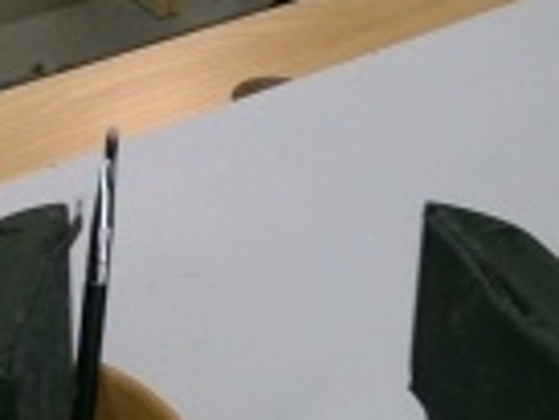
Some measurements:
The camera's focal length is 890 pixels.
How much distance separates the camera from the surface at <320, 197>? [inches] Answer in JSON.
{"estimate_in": 15.7}
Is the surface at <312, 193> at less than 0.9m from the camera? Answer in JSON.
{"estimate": true}
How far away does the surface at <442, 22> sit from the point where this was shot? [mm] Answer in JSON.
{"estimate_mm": 587}
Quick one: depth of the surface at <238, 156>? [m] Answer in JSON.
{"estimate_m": 0.415}
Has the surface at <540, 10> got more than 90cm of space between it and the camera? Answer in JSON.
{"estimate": false}
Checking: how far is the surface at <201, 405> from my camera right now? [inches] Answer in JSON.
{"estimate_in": 11.9}
